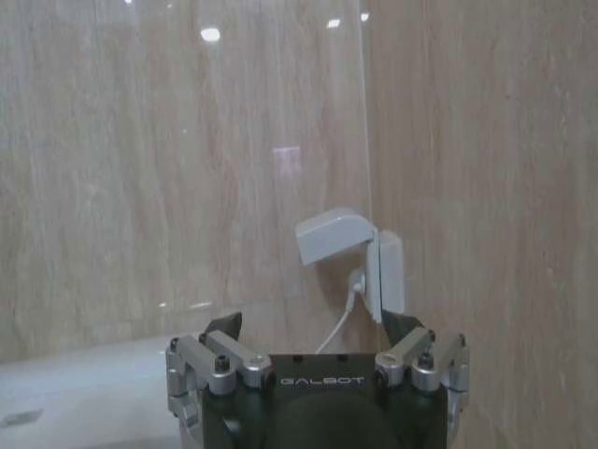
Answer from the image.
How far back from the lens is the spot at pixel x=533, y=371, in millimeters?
208 mm.
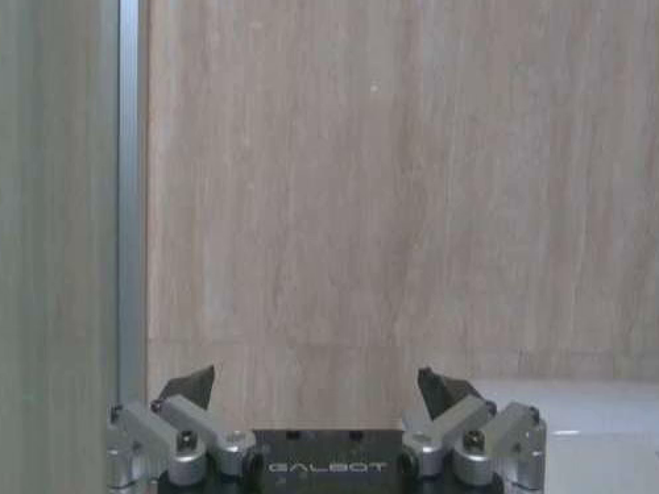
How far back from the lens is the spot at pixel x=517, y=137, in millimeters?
656 mm.
